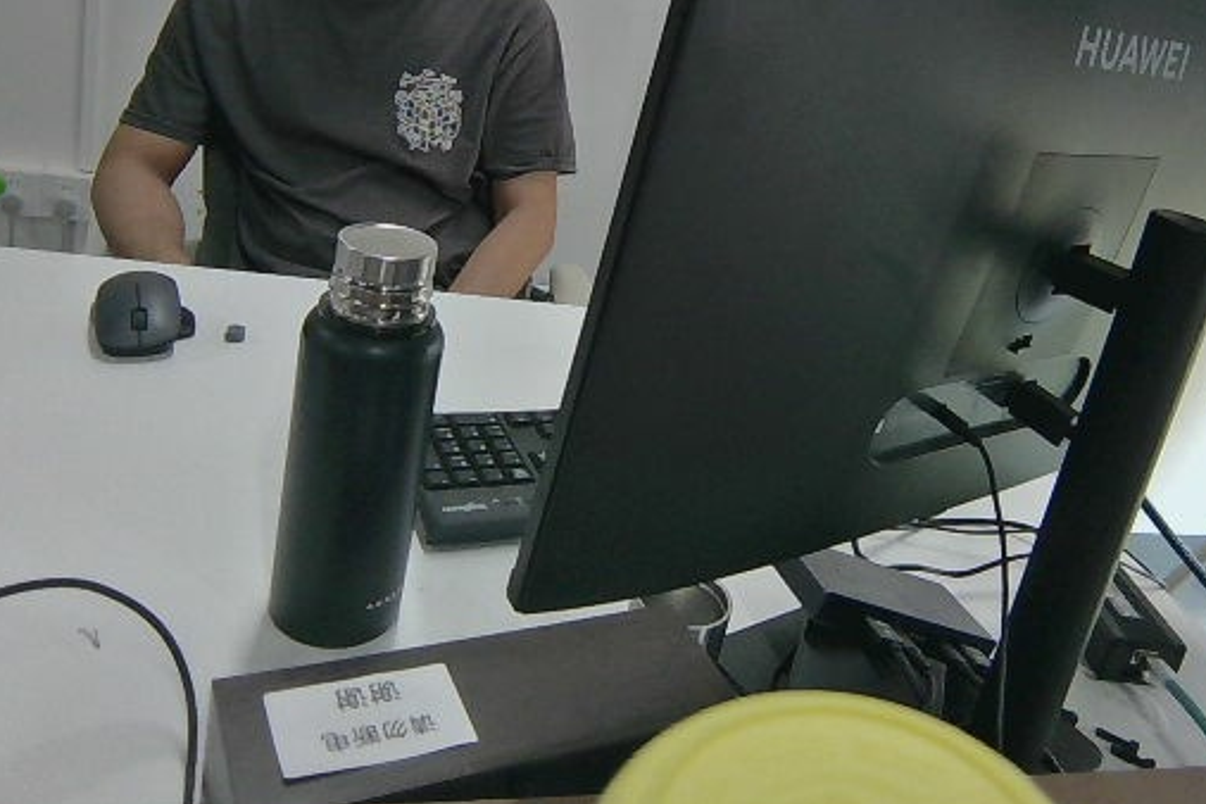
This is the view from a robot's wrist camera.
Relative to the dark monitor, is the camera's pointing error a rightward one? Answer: No.
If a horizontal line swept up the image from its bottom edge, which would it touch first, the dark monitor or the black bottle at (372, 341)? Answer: The black bottle.
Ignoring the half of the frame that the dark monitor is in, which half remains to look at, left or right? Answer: Left.
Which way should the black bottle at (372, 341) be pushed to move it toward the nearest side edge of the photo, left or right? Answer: Left.
